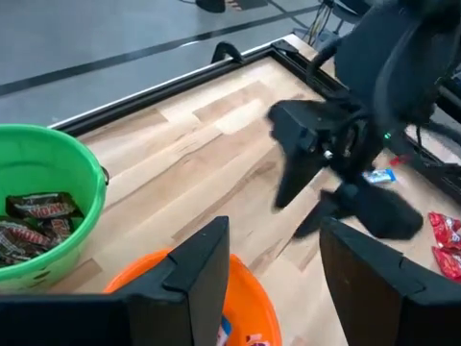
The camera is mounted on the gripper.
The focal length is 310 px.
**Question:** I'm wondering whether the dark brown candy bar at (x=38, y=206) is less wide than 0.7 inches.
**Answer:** nope

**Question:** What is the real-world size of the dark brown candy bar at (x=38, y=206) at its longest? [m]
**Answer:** 0.079

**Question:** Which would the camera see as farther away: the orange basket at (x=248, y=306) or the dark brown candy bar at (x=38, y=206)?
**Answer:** dark brown candy bar

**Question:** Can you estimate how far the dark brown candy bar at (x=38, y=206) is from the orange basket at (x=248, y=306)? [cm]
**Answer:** 27.8

